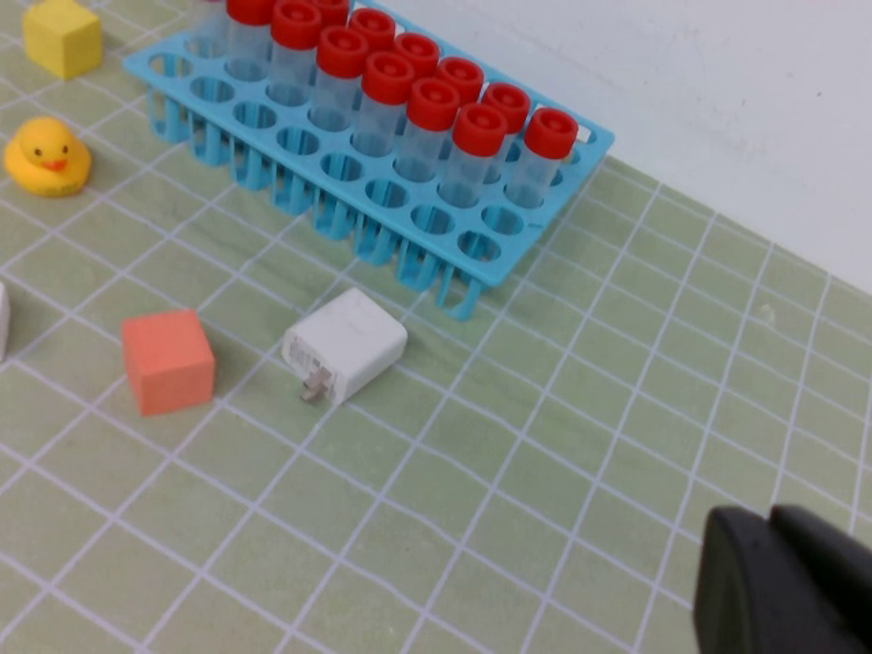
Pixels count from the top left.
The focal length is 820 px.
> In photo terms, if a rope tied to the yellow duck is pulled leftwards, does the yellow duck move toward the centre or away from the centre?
away from the centre
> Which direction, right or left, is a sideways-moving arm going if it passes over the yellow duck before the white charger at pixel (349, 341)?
right
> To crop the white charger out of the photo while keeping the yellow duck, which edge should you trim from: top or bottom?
bottom
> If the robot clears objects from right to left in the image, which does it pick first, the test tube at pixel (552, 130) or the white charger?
the test tube
